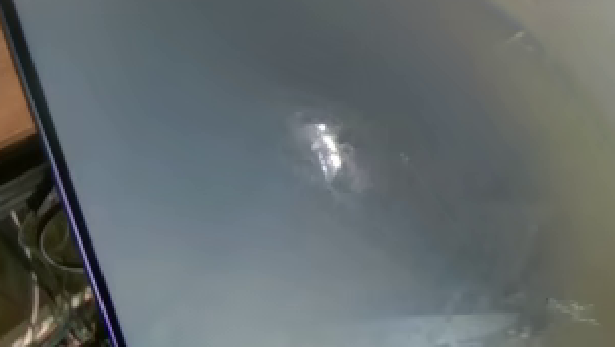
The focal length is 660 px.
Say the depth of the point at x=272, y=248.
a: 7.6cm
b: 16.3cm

a

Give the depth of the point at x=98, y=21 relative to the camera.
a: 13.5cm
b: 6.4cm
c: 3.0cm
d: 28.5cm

b

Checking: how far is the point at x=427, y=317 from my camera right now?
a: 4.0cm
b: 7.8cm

b

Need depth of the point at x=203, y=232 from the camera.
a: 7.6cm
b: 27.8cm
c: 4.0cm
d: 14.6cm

a

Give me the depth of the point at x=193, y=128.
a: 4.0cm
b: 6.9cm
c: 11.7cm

b

